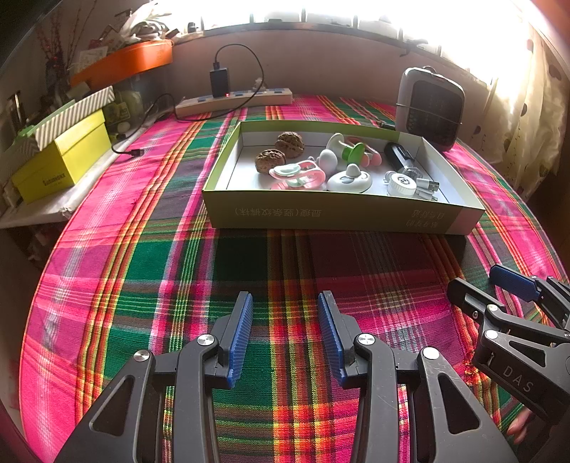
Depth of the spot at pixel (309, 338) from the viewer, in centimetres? 11.3
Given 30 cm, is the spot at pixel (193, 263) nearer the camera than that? yes
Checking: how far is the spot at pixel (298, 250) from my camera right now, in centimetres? 15.3
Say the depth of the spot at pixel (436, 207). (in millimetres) 138
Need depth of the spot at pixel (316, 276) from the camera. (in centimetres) 13.9
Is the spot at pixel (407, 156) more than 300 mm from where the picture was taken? no
